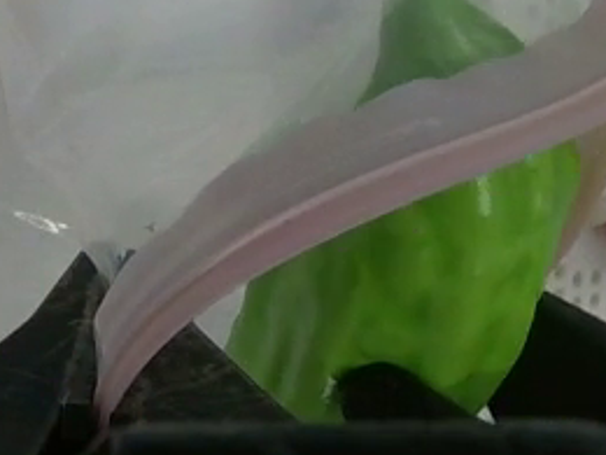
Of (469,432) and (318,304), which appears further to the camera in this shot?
(318,304)

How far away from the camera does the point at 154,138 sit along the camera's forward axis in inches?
13.60

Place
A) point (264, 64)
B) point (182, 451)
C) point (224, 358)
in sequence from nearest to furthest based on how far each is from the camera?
point (182, 451)
point (224, 358)
point (264, 64)

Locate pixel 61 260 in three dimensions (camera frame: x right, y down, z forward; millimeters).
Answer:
(-92, 13, 341)

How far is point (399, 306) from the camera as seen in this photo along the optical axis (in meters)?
0.156

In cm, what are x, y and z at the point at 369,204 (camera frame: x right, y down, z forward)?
(0.8, -0.3, 11.9)

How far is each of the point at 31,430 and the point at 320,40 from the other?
1.000 feet

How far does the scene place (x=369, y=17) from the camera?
1.216ft

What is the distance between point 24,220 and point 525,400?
204mm

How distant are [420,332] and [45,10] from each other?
214 millimetres

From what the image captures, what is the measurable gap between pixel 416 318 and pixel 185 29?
0.697ft

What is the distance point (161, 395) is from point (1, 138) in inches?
10.12

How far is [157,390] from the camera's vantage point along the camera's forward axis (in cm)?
8.6

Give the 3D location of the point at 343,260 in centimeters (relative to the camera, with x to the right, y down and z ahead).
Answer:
(0.6, 0.5, 15.5)

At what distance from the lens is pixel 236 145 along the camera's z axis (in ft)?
1.188

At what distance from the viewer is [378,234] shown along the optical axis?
0.495 ft

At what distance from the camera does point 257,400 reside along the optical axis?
0.086 meters

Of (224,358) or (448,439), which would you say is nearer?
(448,439)

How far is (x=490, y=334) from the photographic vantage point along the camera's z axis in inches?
6.63

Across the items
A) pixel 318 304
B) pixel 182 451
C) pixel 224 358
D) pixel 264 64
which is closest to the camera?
pixel 182 451

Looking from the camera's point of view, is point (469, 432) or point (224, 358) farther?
point (224, 358)

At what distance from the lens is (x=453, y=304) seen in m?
0.158

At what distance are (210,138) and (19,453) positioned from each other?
29.4 cm
